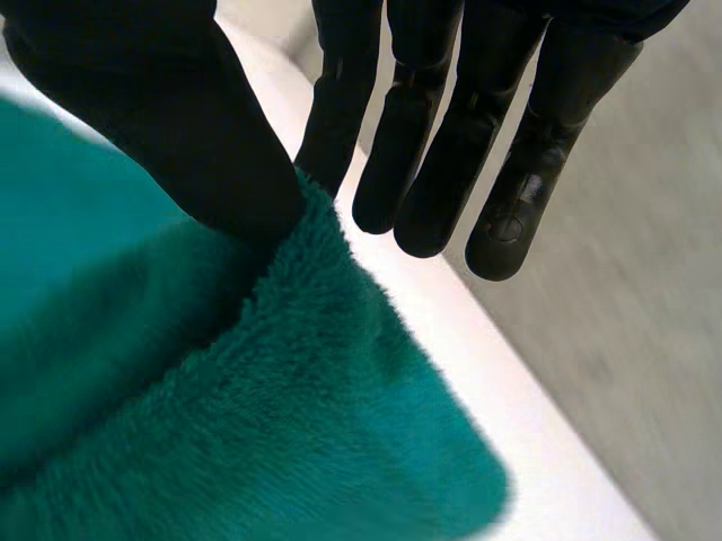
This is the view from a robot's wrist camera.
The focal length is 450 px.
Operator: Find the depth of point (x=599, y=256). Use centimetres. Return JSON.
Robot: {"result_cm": 55.4}
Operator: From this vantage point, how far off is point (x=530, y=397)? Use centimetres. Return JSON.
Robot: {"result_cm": 54.6}
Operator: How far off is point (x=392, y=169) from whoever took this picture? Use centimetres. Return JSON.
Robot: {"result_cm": 14.0}
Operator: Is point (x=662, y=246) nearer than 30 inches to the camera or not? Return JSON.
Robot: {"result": true}
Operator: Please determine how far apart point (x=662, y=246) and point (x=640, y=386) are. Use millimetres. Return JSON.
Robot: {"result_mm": 167}
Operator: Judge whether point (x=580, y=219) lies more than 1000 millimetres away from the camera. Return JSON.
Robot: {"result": false}
